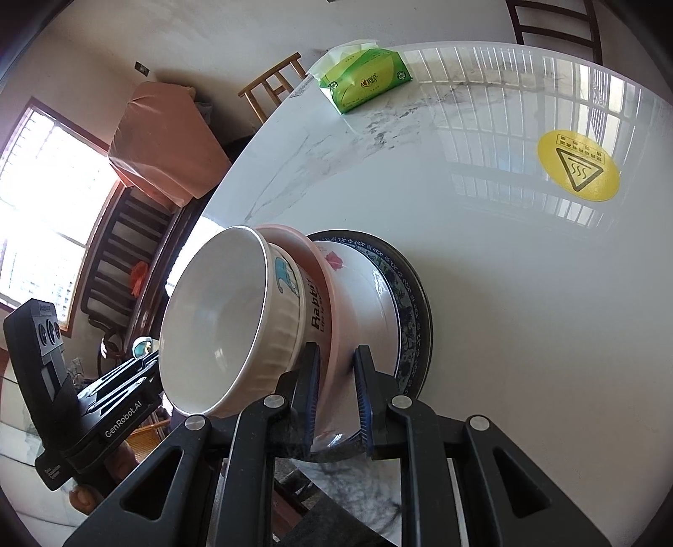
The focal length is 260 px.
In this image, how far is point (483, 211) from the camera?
19.4 cm

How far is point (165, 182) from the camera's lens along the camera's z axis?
161.2 cm

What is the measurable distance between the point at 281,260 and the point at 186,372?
0.098 meters

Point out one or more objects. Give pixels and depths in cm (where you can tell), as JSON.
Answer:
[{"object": "pink bowl", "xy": [337, 332]}, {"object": "blue-patterned plate", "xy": [403, 295], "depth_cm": 17.0}, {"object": "white bowl", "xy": [218, 324], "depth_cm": 16.6}]

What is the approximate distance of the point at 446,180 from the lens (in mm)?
222

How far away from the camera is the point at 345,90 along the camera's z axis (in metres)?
0.314

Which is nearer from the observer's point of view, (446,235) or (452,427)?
(452,427)

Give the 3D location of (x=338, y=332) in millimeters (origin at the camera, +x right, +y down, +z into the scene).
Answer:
(1, 20, 110)

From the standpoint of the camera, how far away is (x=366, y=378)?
0.298 ft

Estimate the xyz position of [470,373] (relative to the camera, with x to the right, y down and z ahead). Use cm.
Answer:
(9.8, 6.4, 16.1)

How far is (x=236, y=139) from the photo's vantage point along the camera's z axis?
6.764ft

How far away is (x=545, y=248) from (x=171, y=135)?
2197 mm

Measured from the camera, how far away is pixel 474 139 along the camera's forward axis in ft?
0.718

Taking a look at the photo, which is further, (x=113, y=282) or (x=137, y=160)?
(x=113, y=282)

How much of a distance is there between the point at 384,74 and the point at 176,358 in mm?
440

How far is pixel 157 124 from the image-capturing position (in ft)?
4.367

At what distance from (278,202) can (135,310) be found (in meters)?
2.367

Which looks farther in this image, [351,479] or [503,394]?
[351,479]
